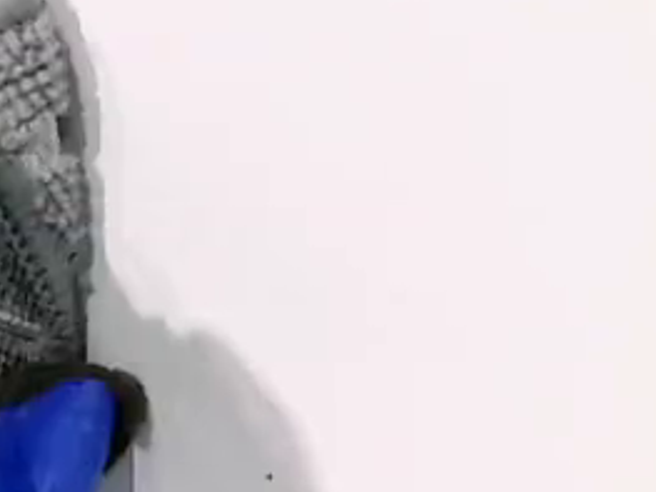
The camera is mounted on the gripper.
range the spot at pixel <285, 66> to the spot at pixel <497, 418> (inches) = 1.7
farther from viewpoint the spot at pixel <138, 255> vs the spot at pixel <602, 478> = spot at pixel <138, 255>
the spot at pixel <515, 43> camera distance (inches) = 4.2
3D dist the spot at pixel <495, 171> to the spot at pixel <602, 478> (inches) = 1.2
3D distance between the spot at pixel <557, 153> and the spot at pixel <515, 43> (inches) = 0.4
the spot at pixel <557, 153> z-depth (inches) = 4.2
